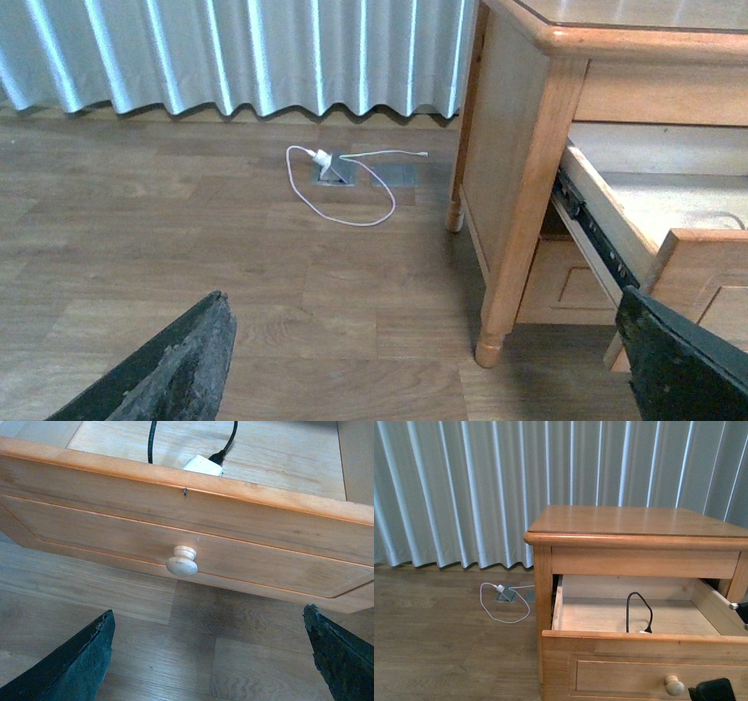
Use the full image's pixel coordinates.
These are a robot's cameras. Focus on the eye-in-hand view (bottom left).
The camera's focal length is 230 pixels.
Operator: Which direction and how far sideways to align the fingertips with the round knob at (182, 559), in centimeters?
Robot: Left: 1.2 cm
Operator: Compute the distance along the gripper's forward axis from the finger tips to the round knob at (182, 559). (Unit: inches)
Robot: 3.0 in
